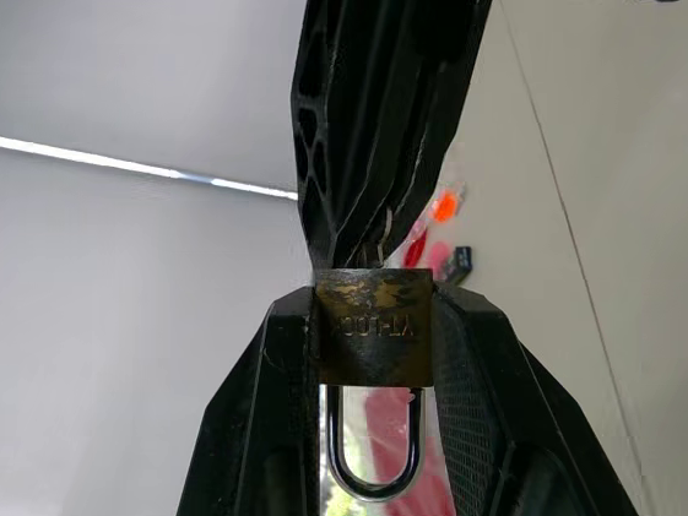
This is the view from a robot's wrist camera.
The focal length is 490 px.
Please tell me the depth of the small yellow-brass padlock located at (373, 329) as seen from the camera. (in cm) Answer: 9.5
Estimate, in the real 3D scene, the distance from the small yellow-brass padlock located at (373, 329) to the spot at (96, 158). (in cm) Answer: 100.6
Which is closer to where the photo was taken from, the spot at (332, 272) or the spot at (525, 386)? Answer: spot at (525, 386)
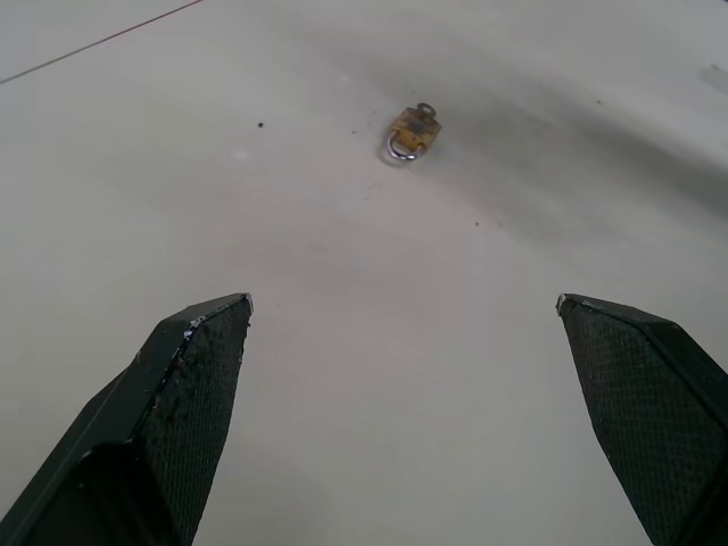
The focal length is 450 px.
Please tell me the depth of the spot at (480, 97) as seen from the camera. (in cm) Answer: 27.1
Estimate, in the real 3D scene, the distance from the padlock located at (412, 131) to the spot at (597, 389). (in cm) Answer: 17.7
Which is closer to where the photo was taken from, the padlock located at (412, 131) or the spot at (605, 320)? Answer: spot at (605, 320)
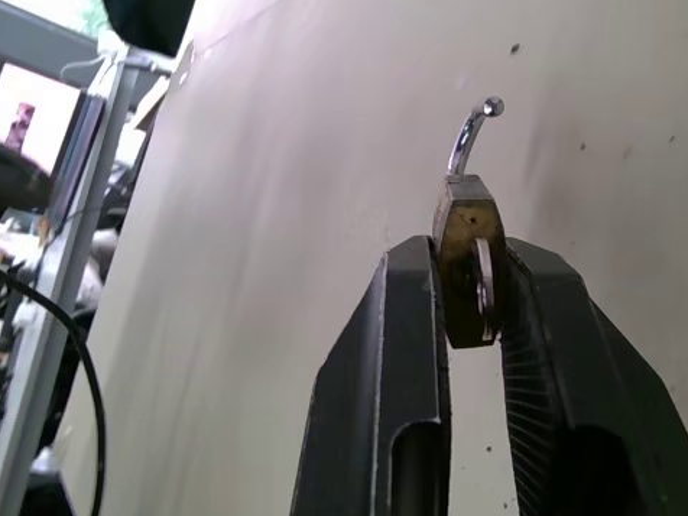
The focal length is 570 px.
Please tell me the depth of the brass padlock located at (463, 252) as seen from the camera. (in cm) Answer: 9.1
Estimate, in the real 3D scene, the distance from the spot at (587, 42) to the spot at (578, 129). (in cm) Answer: 2.5
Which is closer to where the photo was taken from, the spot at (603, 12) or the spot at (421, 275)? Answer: spot at (421, 275)
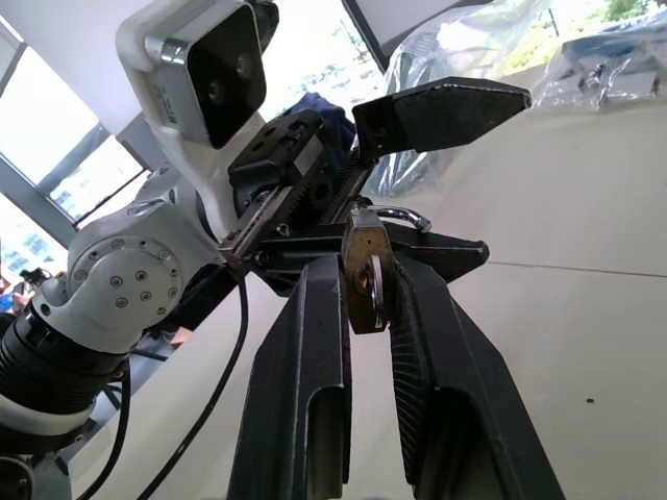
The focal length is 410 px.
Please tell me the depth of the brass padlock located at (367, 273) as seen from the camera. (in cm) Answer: 9.0
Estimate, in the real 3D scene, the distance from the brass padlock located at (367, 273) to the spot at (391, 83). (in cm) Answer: 49.0
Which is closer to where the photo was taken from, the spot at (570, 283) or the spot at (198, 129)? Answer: spot at (198, 129)
